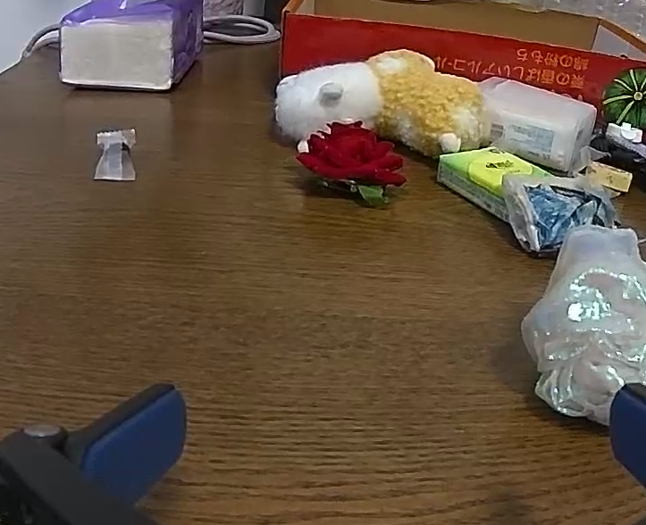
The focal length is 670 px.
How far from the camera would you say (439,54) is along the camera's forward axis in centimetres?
48.3

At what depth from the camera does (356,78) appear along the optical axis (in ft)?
1.38

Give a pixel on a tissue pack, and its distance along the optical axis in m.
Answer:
(137, 42), 0.500 m

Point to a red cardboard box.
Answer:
(449,60)

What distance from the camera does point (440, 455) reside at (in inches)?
8.42

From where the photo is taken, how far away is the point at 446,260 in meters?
0.32

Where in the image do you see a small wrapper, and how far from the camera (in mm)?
[114, 155], 385 mm

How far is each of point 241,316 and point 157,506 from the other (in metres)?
0.10

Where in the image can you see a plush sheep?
(387, 100)

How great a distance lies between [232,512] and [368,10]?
603 millimetres

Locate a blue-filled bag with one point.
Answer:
(561, 212)

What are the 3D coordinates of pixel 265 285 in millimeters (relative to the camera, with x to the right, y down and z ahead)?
(-25, 10, 296)

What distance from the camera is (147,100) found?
0.51m

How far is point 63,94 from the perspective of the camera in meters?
0.51

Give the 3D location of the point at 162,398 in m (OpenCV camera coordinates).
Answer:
(-0.032, 0.027, 0.128)

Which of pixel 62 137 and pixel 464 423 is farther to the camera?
pixel 62 137

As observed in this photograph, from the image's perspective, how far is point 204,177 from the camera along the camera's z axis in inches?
15.31

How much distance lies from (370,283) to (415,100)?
16.1 centimetres

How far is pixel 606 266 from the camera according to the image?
220 mm

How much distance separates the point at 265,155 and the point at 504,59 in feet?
0.66

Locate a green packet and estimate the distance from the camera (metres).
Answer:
(485,173), 0.366 metres

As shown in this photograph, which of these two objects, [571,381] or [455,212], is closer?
[571,381]

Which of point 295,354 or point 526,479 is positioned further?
point 295,354
